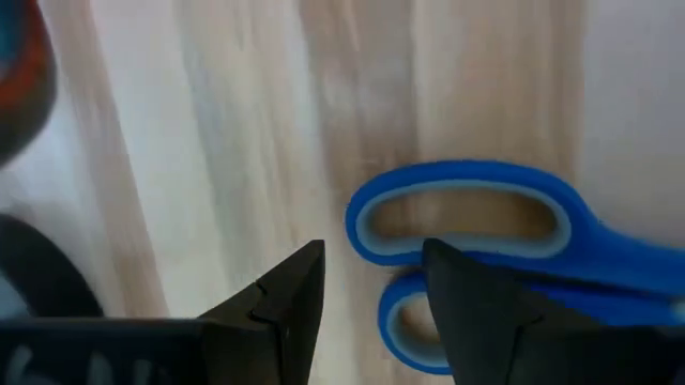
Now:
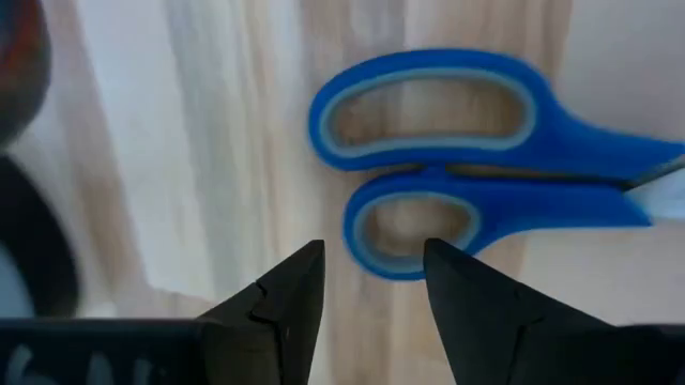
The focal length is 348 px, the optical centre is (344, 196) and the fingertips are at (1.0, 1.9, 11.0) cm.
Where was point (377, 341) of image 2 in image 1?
out of view
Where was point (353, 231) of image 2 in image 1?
[387, 325]
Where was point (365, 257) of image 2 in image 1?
[398, 349]
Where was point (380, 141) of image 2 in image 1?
[414, 246]
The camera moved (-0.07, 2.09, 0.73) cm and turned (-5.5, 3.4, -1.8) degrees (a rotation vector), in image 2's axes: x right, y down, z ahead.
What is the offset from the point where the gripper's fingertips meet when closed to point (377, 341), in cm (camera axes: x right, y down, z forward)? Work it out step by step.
Match in image 1: out of view, so can't triangulate
Estimated depth ≈ 15.2 cm
Right of the camera = (x - centre x) * depth / focal length = (377 - 344) * 15.2 / 348 = 1.4 cm
Down from the camera = (y - centre y) * depth / focal length = (341 - 196) * 15.2 / 348 = 6.3 cm
From the fingertips = (right, down, depth) - fingertips = (1.4, 6.3, 15.2) - (1.0, 1.9, 11.0) = (0.4, 4.4, 4.2) cm
Between the fingers? no
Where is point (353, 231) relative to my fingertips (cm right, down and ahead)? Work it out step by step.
Match in image 1: (387, 325)
Lens distortion: small
Corrected for the turn = (387, 325) rotated by (5.5, -3.4, 1.8) degrees = (362, 289)
Parallax in y = 289 - 231 = 58 px
Pixels from centre = 289 - 196 = 93 px
Depth = (focal length * move down - pixels from centre * move ahead) / parallax = (348 * 2.09 - 93 * 0.73) / 58 = (727.32 - 67.89) / 58 = 659.43 / 58 = 11.4 cm
Right of the camera = (x - centre x) * depth / focal length = (353 - 344) * 11.4 / 348 = 0.3 cm
Down from the camera = (y - centre y) * depth / focal length = (231 - 196) * 11.4 / 348 = 1.1 cm
From the fingertips = (right, down, depth) - fingertips = (0.3, 1.1, 11.4) - (1.0, 1.9, 11.0) = (-0.7, -0.8, 0.4) cm
Between the fingers? maybe
